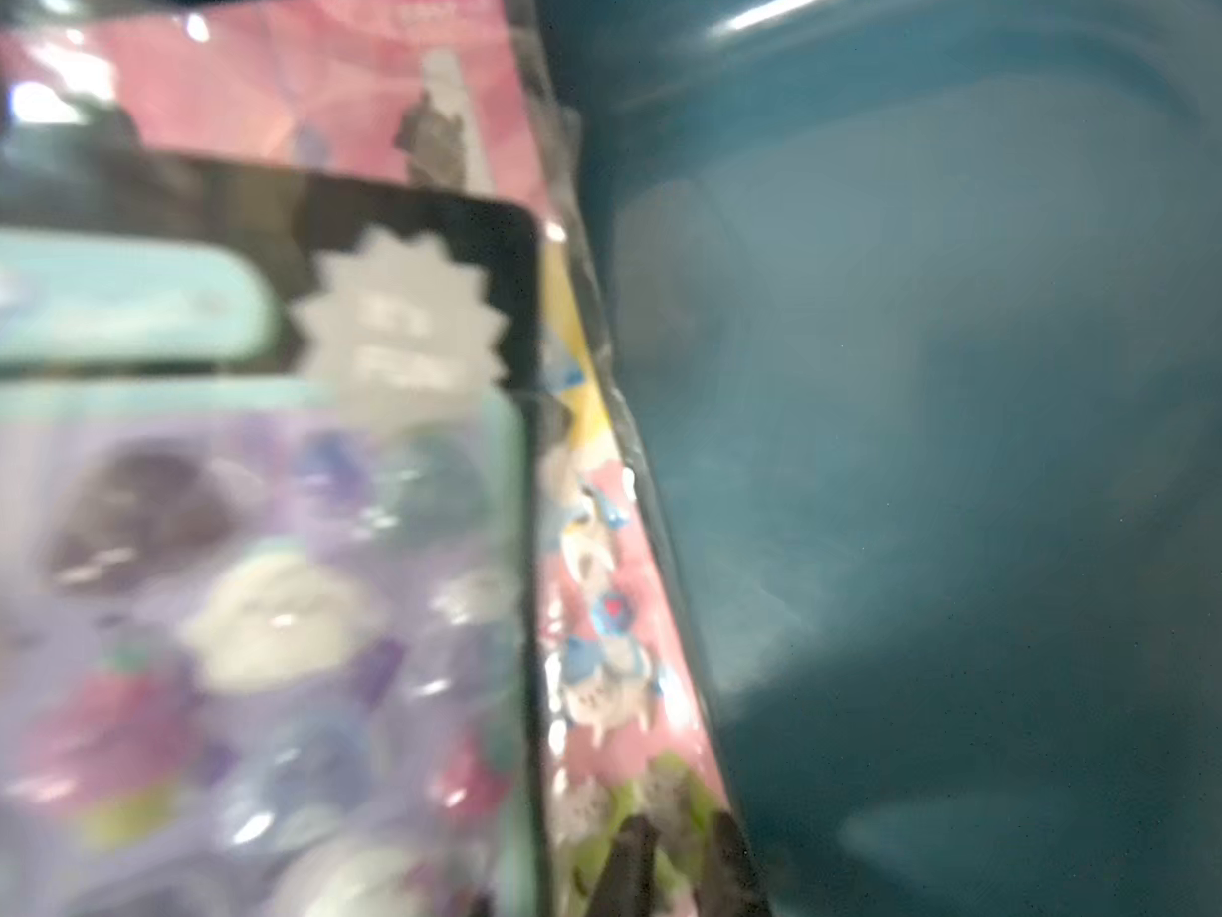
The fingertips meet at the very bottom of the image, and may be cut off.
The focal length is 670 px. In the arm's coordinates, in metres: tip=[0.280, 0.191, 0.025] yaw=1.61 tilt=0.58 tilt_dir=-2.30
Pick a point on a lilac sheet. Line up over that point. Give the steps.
Lilac sheet: at (147, 670)
Where the gripper would land: (687, 860)
Offset right in the picture: about -0.040 m
Offset up in the picture: about 0.035 m
Picture right, in the arm's axes = (cos(yaw), sin(yaw)) = (cos(1.61), sin(1.61)) = (-0.039, 0.999)
Picture up, in the arm's axes = (-sin(yaw), cos(yaw)) = (-0.999, -0.039)
Move = offset right * picture right + offset up * picture up = -0.040 * (-0.039, 0.999) + 0.035 * (-0.999, -0.039) = (-0.033, -0.041) m
Goal = tip + move = (0.280, 0.191) + (-0.033, -0.041) = (0.247, 0.150) m
Length of the move = sqrt((-0.033)^2 + (-0.041)^2) = 0.053 m
Lined up before moving (within 0.02 m)? 0.053 >= 0.02, so no
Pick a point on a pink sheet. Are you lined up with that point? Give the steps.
Pink sheet: at (613, 617)
Where the gripper would land: (687, 860)
Offset right in the picture: about -0.013 m
Offset up in the picture: about 0.032 m
Picture right, in the arm's axes = (cos(yaw), sin(yaw)) = (cos(1.61), sin(1.61)) = (-0.039, 0.999)
Picture up, in the arm's axes = (-sin(yaw), cos(yaw)) = (-0.999, -0.039)
Move = offset right * picture right + offset up * picture up = -0.013 * (-0.039, 0.999) + 0.032 * (-0.999, -0.039) = (-0.031, -0.014) m
Goal = tip + move = (0.280, 0.191) + (-0.031, -0.014) = (0.249, 0.177) m
Length of the move = sqrt((-0.031)^2 + (-0.014)^2) = 0.034 m
Lined up (within 0.02 m)? 0.034 >= 0.02, so no
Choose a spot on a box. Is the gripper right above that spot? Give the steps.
Box: at (1079, 411)
Where the gripper would land: (687, 860)
Offset right in the picture: about 0.047 m
Offset up in the picture: about 0.060 m
Picture right, in the arm's axes = (cos(yaw), sin(yaw)) = (cos(1.61), sin(1.61)) = (-0.039, 0.999)
Picture up, in the arm's axes = (-sin(yaw), cos(yaw)) = (-0.999, -0.039)
Move = offset right * picture right + offset up * picture up = 0.047 * (-0.039, 0.999) + 0.060 * (-0.999, -0.039) = (-0.062, 0.045) m
Goal = tip + move = (0.280, 0.191) + (-0.062, 0.045) = (0.218, 0.236) m
Length of the move = sqrt((-0.062)^2 + 0.045^2) = 0.077 m
Lined up (within 0.02 m)? 0.077 >= 0.02, so no
